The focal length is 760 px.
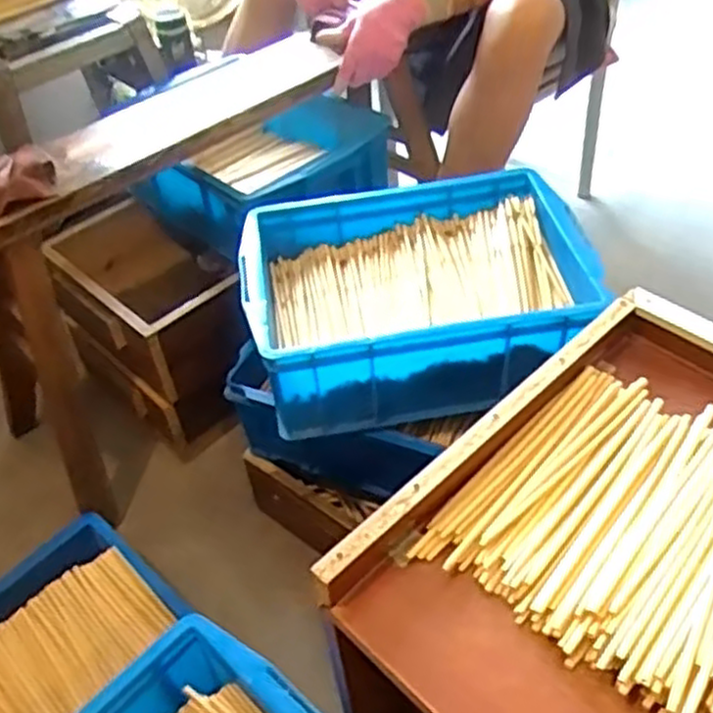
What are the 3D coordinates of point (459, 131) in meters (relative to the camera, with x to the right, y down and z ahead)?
(0.164, -0.357, 1.206)

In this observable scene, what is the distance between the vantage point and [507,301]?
932 mm

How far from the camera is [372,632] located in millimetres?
536

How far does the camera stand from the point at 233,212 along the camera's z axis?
112.5 centimetres

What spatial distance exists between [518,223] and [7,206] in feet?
2.129

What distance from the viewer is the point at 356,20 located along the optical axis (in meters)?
1.148

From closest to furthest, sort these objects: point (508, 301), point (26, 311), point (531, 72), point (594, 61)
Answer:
point (508, 301), point (26, 311), point (531, 72), point (594, 61)

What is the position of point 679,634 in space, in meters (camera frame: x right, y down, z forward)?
(0.203, 0.174, 0.477)

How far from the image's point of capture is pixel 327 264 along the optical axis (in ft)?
3.418

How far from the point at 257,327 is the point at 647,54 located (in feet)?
6.916

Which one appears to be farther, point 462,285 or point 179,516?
point 179,516

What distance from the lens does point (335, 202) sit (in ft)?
3.545

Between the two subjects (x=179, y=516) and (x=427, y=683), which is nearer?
(x=427, y=683)

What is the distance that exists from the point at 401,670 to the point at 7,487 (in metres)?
1.048

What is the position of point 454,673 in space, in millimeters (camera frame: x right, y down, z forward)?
(66, 214, 512)

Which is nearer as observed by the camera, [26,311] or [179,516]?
[26,311]

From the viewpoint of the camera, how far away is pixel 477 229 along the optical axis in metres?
1.043

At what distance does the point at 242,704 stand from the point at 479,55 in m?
0.937

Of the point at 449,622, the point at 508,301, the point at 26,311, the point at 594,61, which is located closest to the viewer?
the point at 449,622

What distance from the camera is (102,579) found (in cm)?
98.0

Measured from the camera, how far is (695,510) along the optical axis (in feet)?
1.782

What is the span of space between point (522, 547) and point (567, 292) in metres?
0.475

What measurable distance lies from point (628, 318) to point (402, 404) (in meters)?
0.321
